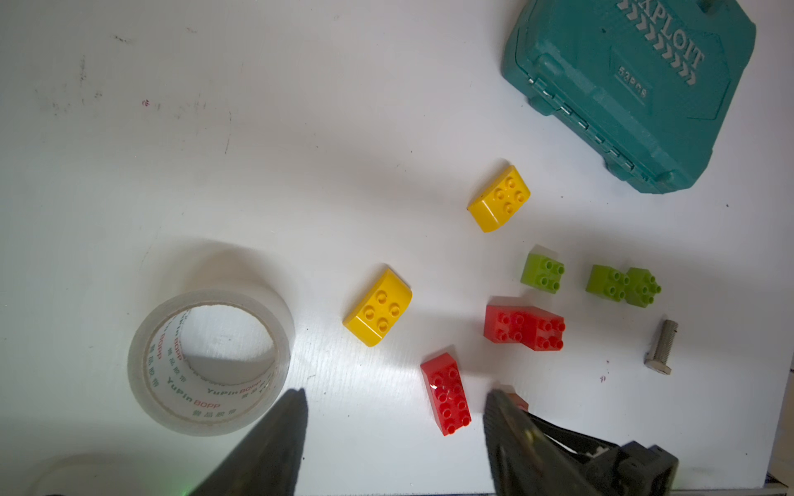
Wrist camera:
To increase the gap between the bolt at (657, 362) and the tape roll at (199, 405) by moving only the bolt at (657, 362), do I sweep it right or left in the image?
right

Looking from the camera, on which side of the tape roll at (199, 405) would you find the bolt at (657, 362), right or left?
right

If this photo were converted to a disparity image with closer points shown lighter, which would be lighter, the tape roll at (199, 405) or the bolt at (657, 362)?
the tape roll

